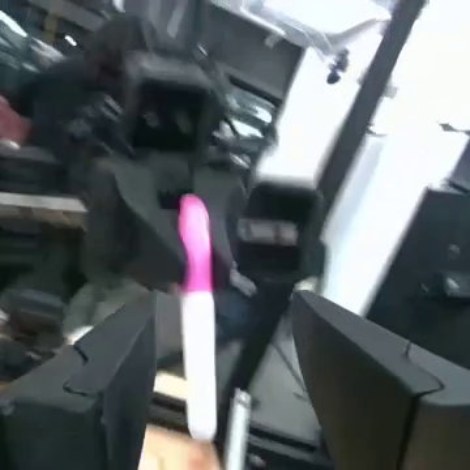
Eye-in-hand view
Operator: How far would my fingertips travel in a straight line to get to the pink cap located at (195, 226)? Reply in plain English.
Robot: The distance from the fingertips to the pink cap located at (195, 226) is 6.9cm.
